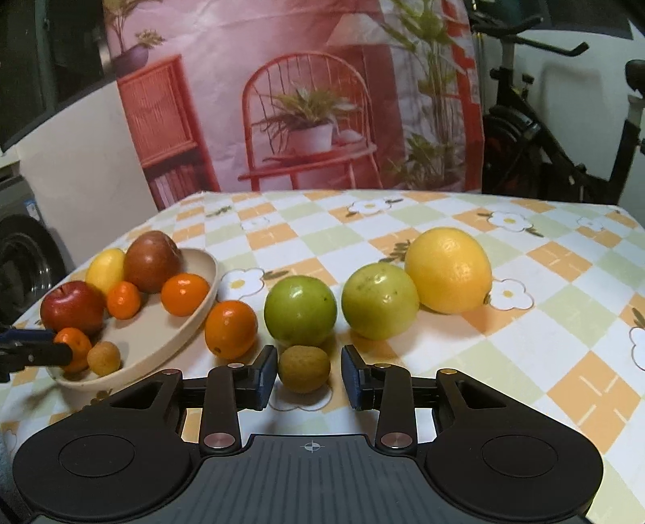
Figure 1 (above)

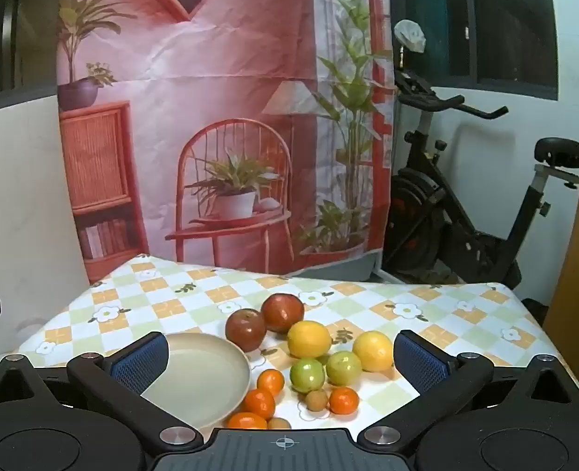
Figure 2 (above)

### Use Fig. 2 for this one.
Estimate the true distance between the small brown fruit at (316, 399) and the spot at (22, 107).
131.3 centimetres

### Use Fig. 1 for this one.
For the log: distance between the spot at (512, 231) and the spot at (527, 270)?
Looks like 7.7 centimetres.

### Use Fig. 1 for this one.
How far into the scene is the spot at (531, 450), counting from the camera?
4.2 centimetres.

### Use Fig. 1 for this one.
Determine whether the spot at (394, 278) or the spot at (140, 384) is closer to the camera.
The spot at (140, 384), it seems.

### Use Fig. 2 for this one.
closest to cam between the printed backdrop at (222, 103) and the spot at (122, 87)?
the spot at (122, 87)

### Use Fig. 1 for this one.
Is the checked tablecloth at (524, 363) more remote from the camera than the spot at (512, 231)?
No

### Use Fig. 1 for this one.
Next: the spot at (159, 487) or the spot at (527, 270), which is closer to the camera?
The spot at (159, 487), I think.

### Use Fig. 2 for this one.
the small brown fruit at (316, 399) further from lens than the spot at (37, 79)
No

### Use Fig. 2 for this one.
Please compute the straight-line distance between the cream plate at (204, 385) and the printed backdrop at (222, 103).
Straight line: 86.0 centimetres.

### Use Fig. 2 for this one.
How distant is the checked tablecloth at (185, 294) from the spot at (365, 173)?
My estimate is 97.9 centimetres.

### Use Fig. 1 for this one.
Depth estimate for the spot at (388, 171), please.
Around 97.5 centimetres.

